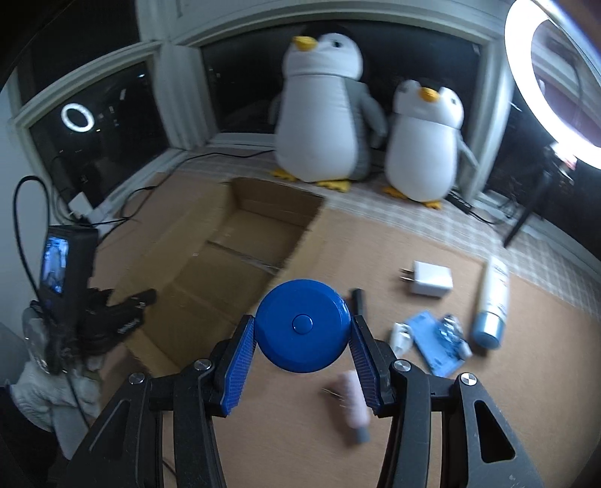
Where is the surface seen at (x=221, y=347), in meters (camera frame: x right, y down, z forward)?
(-0.034, 0.036, 0.088)

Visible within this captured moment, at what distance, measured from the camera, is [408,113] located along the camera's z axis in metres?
0.267

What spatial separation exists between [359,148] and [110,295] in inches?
16.41

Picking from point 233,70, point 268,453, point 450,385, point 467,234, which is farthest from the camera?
point 233,70

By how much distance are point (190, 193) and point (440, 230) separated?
471mm

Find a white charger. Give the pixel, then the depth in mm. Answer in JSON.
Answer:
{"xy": [430, 280], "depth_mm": 237}

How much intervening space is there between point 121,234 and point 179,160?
29.1cm

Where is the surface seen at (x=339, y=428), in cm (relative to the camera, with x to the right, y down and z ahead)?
(3.5, 15.6, 17.2)

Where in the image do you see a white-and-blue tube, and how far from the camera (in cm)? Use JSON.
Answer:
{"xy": [492, 306], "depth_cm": 20.0}

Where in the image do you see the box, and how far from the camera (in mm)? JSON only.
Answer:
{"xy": [225, 255], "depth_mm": 305}

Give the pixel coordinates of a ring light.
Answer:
(552,71)

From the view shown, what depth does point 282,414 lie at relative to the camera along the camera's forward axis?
0.184 meters

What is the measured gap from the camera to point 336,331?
0.107m

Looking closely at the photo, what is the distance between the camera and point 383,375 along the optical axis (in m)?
0.069

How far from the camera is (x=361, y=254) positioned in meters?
0.297

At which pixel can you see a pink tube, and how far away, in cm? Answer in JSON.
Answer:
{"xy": [351, 404], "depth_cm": 16.9}

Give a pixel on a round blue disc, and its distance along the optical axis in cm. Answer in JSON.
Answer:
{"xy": [302, 325], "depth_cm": 10.9}

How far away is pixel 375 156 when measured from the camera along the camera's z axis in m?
0.429

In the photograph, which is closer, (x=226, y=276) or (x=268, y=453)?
(x=268, y=453)

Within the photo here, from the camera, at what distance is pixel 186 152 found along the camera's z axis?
1.884 ft

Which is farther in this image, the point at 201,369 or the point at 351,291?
the point at 351,291

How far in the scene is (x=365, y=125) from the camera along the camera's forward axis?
0.328m

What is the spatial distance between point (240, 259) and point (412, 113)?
325 mm
